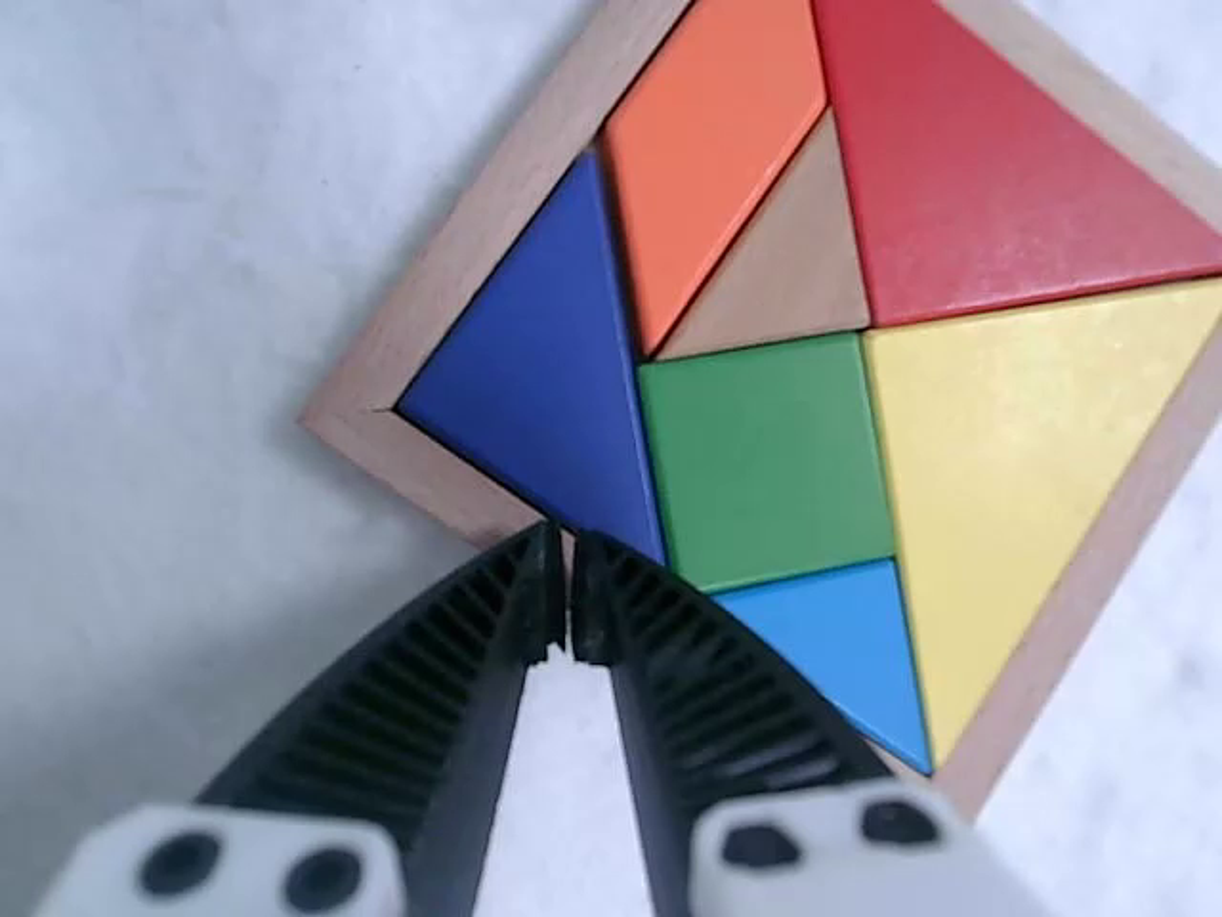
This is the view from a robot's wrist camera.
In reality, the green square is 3.4 centimetres wide.
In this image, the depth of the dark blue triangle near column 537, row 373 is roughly 12.7 centimetres.
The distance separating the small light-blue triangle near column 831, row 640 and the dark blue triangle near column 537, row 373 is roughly 5.9 centimetres.
